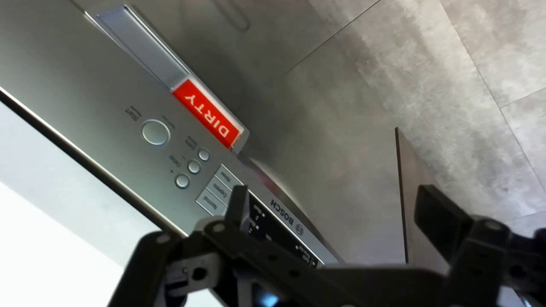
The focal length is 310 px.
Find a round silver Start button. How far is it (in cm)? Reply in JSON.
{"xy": [156, 131], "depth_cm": 25.1}
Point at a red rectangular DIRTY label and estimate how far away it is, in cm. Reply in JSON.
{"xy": [208, 113], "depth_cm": 31.4}
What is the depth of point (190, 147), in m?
0.268
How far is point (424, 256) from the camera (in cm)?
56.1
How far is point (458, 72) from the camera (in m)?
0.791
